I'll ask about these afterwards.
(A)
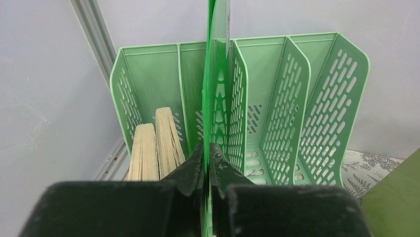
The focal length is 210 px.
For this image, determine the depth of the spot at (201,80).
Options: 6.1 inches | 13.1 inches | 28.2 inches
13.1 inches
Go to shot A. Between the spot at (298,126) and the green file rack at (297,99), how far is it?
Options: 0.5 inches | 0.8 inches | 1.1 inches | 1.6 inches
1.6 inches
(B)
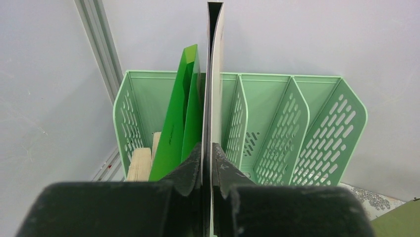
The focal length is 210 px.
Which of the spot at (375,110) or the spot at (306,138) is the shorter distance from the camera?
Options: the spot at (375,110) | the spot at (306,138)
the spot at (375,110)
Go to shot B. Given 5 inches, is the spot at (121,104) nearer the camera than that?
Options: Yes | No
No
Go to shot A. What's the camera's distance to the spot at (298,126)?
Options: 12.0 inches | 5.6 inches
12.0 inches
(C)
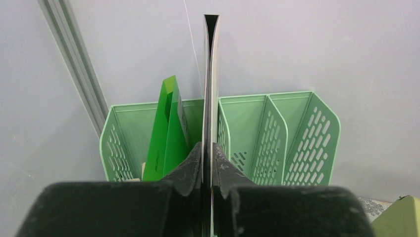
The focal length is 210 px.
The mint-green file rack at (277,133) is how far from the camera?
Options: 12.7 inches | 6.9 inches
12.7 inches
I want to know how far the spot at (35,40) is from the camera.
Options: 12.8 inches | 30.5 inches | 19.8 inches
12.8 inches
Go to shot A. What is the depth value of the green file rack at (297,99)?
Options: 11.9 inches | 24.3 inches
11.9 inches
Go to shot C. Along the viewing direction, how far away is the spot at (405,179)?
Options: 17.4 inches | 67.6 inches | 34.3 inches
17.4 inches
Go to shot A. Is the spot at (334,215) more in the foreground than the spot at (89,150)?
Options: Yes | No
Yes
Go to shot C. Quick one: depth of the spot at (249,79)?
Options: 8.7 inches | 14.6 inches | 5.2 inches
14.6 inches
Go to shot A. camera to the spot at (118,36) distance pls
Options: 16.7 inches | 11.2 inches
16.7 inches
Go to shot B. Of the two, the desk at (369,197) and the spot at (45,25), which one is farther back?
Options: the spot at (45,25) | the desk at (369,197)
the desk at (369,197)
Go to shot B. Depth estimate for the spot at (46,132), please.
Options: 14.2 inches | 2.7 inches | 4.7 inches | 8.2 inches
14.2 inches
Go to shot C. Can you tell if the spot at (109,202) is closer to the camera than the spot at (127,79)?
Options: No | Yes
Yes
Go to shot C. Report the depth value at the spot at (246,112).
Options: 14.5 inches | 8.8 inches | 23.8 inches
14.5 inches
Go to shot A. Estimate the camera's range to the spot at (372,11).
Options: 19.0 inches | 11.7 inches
11.7 inches
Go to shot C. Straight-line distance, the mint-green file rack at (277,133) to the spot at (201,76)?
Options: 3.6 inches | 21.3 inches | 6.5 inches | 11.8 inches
6.5 inches
